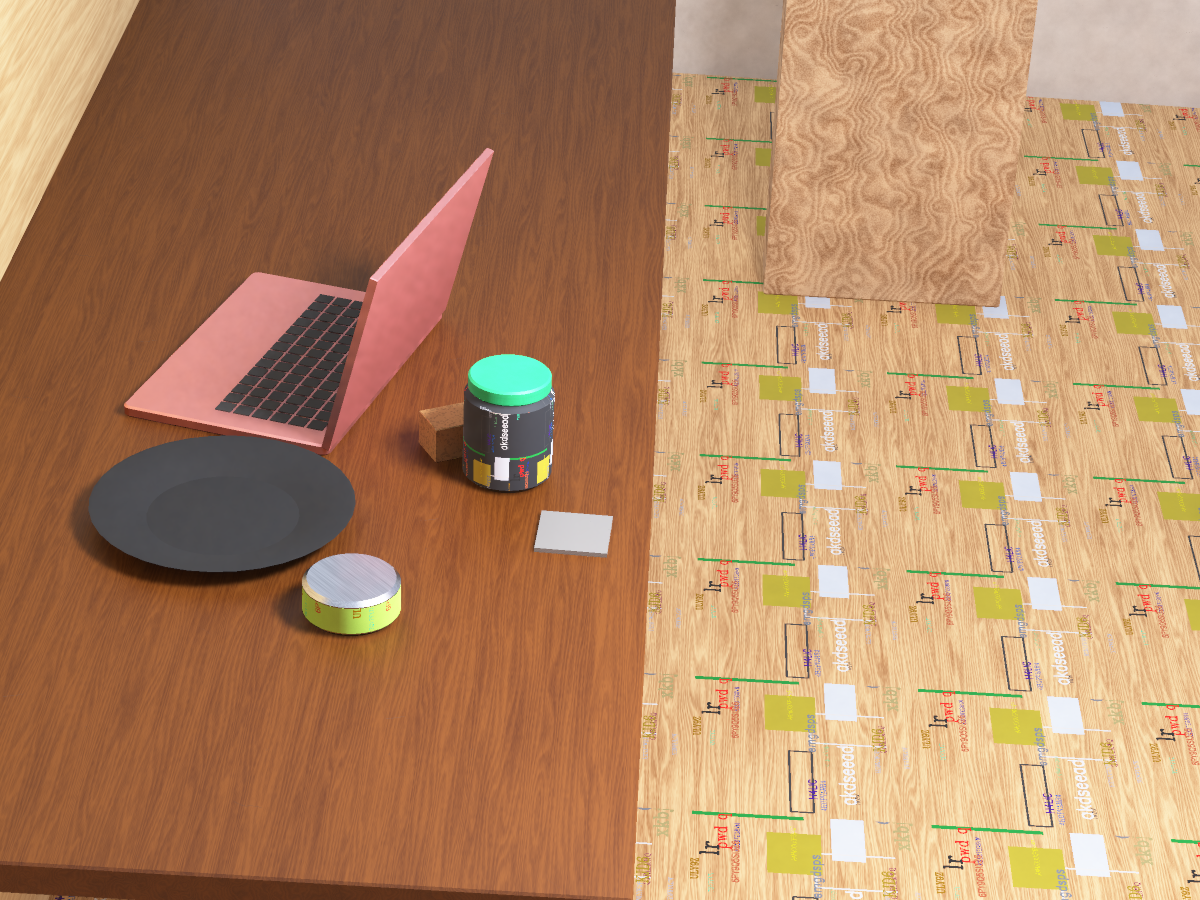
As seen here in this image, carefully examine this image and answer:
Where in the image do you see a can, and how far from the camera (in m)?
(351, 594), 2.446 m

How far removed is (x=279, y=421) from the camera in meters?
2.743

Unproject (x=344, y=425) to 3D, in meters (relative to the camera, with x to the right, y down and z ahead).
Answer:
(-0.242, -0.023, 2.729)

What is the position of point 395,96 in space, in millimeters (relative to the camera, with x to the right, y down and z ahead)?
(-246, -426, 3468)

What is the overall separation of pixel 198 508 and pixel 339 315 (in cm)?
38.9

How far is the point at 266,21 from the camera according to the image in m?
3.660

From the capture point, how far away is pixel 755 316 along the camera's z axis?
4852 millimetres

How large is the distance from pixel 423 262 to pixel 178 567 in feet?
1.420

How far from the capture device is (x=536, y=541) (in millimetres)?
2591

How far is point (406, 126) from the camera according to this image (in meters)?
3.392

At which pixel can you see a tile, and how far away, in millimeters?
(573,534), 2604 millimeters

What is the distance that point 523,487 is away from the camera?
266.5 cm

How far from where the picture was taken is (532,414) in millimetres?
2630

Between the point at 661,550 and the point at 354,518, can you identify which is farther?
the point at 661,550

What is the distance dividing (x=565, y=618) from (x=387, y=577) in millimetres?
158

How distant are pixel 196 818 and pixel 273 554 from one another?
36.9cm

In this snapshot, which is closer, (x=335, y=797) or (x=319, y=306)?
(x=335, y=797)

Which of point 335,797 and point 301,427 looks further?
point 301,427

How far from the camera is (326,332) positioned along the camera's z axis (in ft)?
9.528
